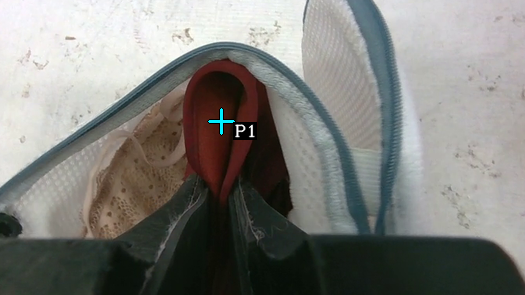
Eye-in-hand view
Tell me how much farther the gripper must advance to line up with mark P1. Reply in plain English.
Looks like 0.006 m.

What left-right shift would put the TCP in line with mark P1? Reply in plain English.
From here, 0.002 m right.

